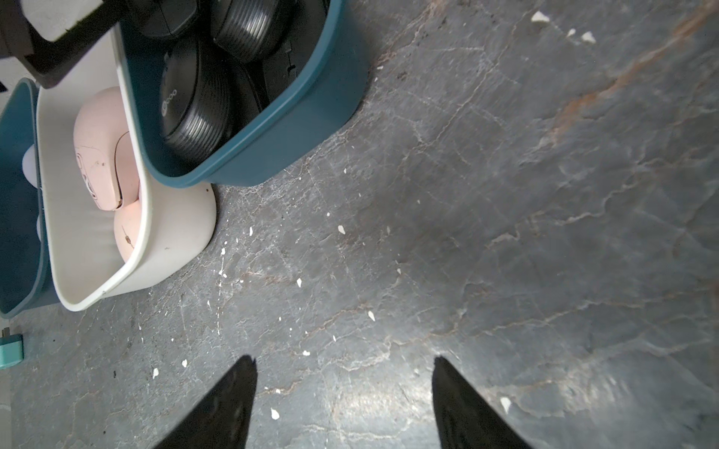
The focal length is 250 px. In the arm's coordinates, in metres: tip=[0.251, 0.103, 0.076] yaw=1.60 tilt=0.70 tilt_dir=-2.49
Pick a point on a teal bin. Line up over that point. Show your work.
Teal bin: pixel (318, 103)
Where the gripper would land: (397, 321)
Offset right in the image ≈ -0.027 m
Offset up in the image ≈ 0.113 m
Image right, in the arm's axes = (cos(yaw), sin(yaw)) = (cos(1.60), sin(1.60)) = (-0.029, 1.000)
Image up, in the arm's axes = (-sin(yaw), cos(yaw)) = (-1.000, -0.029)
Move = offset right × image right + offset up × image up = -0.027 × (-0.029, 1.000) + 0.113 × (-1.000, -0.029) = (-0.112, -0.030) m
Target = tip + move = (0.251, 0.103) + (-0.112, -0.030) = (0.139, 0.073) m
Distance to move = √((-0.112)² + (-0.030)²) = 0.116 m
Lined up already (within 0.02 m)? 0.116 ≥ 0.02, so no
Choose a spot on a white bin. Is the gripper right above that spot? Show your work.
White bin: pixel (91, 272)
Where the gripper would land: (397, 321)
Offset right in the image ≈ -0.286 m
Offset up in the image ≈ 0.019 m
Image right, in the arm's axes = (cos(yaw), sin(yaw)) = (cos(1.60), sin(1.60)) = (-0.029, 1.000)
Image up, in the arm's axes = (-sin(yaw), cos(yaw)) = (-1.000, -0.029)
Move = offset right × image right + offset up × image up = -0.286 × (-0.029, 1.000) + 0.019 × (-1.000, -0.029) = (-0.011, -0.287) m
Target = tip + move = (0.251, 0.103) + (-0.011, -0.287) = (0.240, -0.184) m
Distance to move = √((-0.011)² + (-0.287)²) = 0.287 m
Lined up (within 0.02 m)? 0.287 ≥ 0.02, so no
